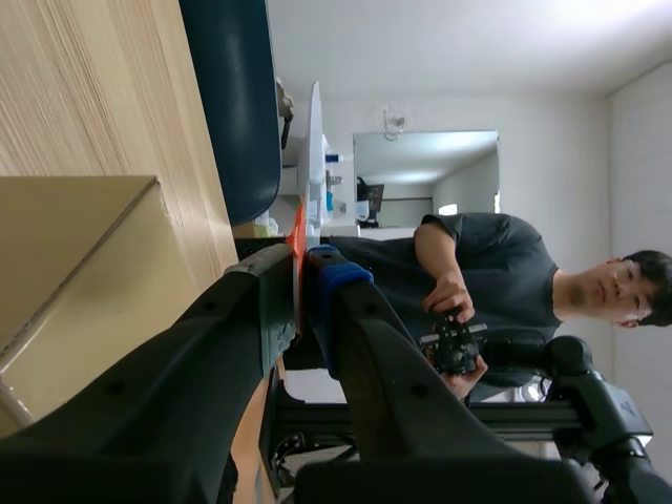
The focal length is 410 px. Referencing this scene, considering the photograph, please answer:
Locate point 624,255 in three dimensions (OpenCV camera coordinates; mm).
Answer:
(1650, 34, 2378)

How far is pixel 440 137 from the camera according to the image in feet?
8.330

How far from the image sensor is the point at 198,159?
48.0cm

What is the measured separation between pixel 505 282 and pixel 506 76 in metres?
1.566

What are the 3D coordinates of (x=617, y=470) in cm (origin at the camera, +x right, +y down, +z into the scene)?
(50.8, 40.8, 74.7)

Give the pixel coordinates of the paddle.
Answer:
(313, 147)

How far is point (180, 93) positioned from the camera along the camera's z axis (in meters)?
0.429

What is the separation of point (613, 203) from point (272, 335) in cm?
287.9

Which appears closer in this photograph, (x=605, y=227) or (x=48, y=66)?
(x=48, y=66)

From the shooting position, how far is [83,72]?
27.8 cm

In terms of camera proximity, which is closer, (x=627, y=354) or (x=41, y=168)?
(x=41, y=168)

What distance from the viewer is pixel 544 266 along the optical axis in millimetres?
1152

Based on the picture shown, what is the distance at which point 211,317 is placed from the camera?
3.23 inches

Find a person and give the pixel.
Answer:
(494, 275)

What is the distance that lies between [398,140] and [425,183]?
1.798ft

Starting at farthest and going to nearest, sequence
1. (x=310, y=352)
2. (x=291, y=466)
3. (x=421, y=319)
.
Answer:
(x=310, y=352) → (x=421, y=319) → (x=291, y=466)

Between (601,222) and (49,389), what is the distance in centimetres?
291.0

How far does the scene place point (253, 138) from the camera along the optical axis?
1.905ft

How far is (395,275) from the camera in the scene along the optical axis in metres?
1.122
